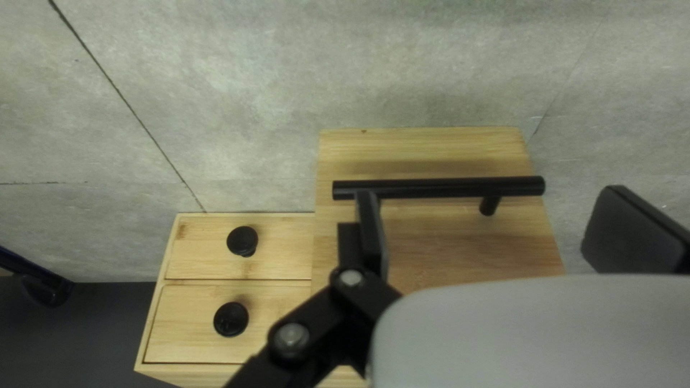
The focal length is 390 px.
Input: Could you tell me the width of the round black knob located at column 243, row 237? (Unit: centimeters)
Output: 3.1
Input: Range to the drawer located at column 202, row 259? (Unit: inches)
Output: 15.7
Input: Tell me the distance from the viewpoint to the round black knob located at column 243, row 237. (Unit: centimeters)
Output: 38.7
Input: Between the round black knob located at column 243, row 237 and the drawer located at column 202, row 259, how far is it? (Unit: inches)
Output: 2.1
